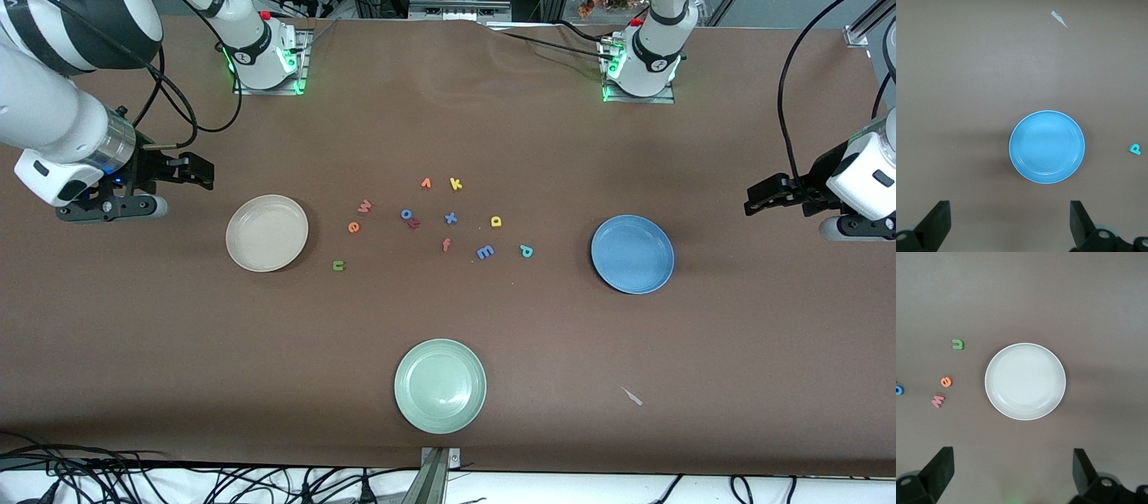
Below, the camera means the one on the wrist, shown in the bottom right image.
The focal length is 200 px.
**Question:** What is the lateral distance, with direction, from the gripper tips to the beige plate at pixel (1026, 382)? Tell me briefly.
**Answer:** Best guess: 0.7 cm right.

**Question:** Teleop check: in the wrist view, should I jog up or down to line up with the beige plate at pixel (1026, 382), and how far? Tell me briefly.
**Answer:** 1.1 cm up in the tool frame.

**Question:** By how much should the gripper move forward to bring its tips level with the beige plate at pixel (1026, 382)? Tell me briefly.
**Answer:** Around 35.6 cm to go.

